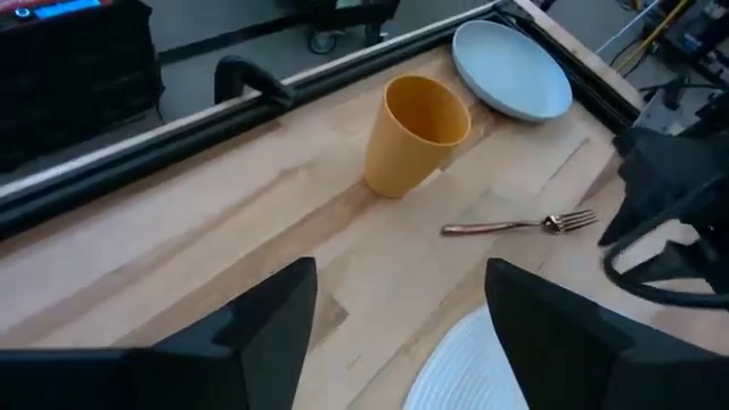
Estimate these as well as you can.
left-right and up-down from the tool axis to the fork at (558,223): right: 211 mm, then down: 107 mm
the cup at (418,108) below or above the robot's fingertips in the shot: above
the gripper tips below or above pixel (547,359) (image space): above
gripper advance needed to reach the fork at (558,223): 300 mm
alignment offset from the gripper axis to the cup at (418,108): right: 36 mm, then up: 25 mm
